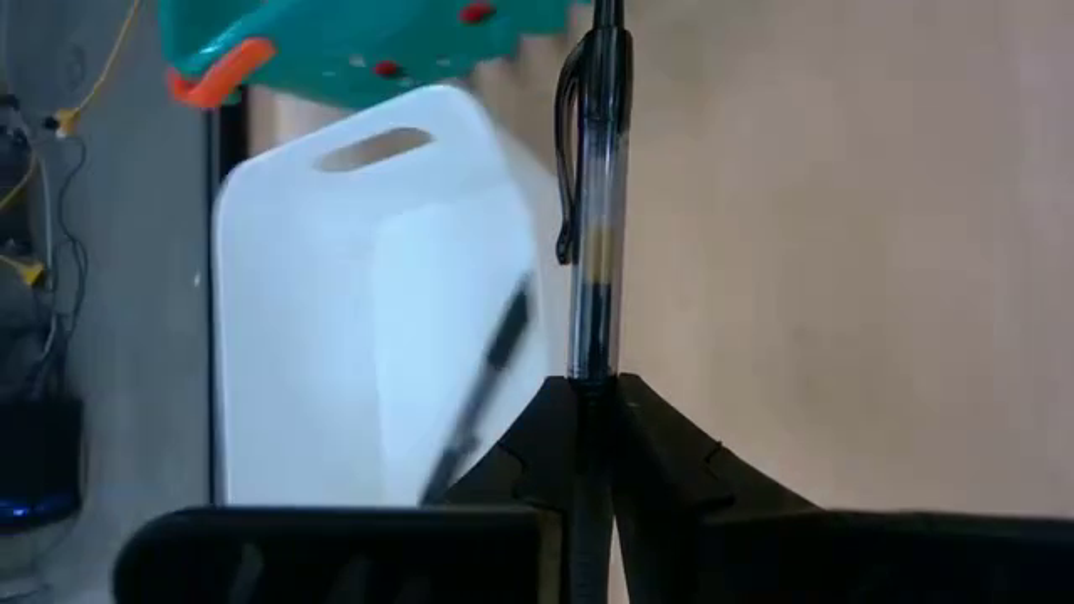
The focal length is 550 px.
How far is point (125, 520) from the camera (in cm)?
201.0
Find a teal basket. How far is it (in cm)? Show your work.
Pixel: (338, 51)
Edges: (165, 54), (510, 54)
Apparent size = 510 - 165 = 345 px
Real size ≈ 14.7 cm
Depth = focal length * real size / apparent size = 550 * 14.7 / 345 = 23.4 cm
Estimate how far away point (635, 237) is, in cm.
22.6
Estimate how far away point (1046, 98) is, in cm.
16.6
